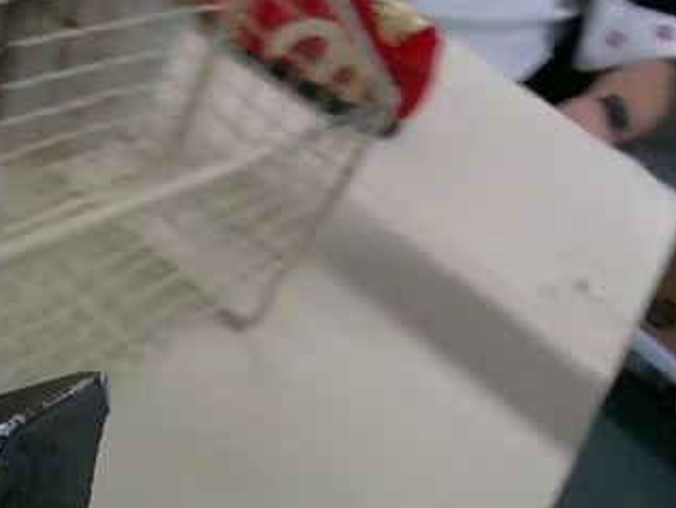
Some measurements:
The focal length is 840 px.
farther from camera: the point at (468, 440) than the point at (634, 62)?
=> no
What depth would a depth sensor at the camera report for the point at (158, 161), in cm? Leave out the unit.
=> 35.4
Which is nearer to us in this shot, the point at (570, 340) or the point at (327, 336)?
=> point at (327, 336)
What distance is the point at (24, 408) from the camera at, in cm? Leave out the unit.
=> 8.0
